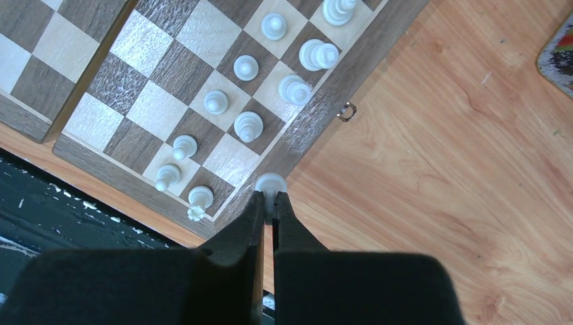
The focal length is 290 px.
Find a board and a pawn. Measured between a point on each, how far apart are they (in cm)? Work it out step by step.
Board: at (182, 40), depth ≈ 18.1 cm
Pawn: at (247, 124), depth ≈ 19.3 cm
Difference in the image plane ≈ 6.5 cm
Depth difference = 19.3 - 18.1 = 1.2 cm
Distance = √(difference in the image plane² + depth difference²) = √(6.5² + 1.2²) = 6.6 cm
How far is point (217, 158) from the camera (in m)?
0.209
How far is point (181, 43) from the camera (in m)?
0.182
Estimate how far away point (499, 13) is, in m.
0.219
